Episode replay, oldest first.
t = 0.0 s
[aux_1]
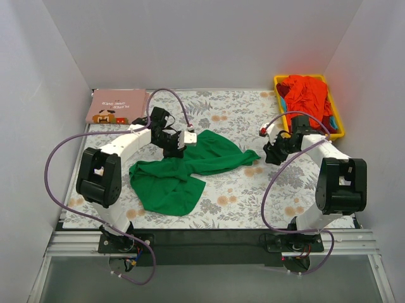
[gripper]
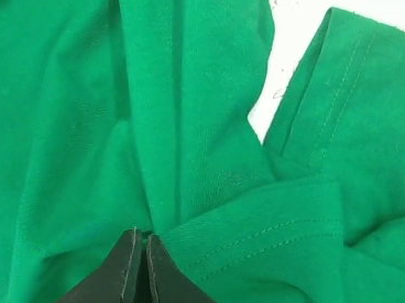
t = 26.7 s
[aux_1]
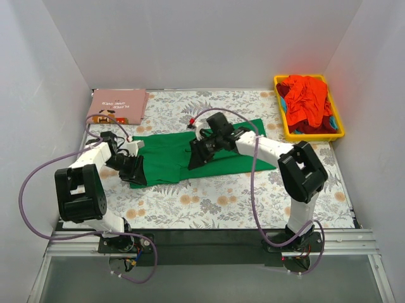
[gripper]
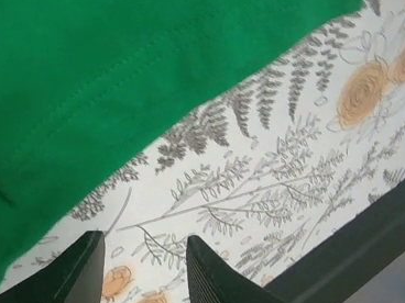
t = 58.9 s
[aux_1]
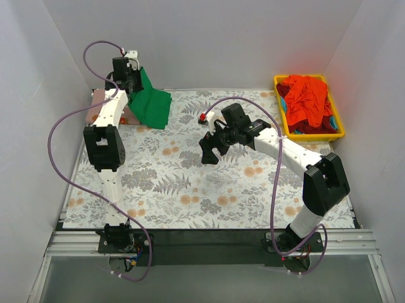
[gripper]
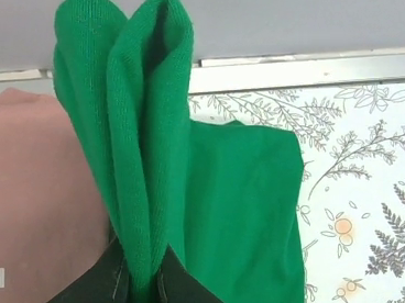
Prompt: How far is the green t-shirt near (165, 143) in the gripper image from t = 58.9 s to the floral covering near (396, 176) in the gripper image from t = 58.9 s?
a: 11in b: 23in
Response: a

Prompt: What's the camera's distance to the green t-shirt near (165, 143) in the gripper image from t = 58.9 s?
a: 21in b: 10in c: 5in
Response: c

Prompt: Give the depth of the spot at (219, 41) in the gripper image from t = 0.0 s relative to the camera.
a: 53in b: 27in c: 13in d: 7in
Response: d

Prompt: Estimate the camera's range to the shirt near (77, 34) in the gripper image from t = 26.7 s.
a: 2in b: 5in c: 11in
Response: b

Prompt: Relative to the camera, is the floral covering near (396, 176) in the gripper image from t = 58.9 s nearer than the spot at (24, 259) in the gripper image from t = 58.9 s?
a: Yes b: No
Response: b

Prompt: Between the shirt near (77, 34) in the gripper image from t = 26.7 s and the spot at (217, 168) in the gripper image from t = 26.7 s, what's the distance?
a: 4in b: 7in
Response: a

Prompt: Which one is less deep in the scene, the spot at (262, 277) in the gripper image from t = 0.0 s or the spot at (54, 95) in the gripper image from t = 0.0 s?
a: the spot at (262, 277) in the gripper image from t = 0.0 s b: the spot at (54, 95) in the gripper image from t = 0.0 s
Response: a

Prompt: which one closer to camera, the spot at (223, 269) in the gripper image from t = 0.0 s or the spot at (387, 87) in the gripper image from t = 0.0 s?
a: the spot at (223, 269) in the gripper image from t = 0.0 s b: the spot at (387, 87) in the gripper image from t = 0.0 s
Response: a

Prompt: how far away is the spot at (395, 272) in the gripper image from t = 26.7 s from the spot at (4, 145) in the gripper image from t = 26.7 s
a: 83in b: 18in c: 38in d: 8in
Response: b

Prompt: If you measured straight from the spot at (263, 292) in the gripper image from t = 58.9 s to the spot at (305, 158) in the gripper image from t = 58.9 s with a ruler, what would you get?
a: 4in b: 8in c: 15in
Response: a

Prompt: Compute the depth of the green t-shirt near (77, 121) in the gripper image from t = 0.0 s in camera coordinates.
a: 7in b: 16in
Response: a

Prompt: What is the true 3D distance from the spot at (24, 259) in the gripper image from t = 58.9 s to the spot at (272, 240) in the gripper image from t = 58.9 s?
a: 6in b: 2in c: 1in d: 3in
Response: a

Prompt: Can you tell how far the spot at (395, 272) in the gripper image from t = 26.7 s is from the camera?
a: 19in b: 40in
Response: a

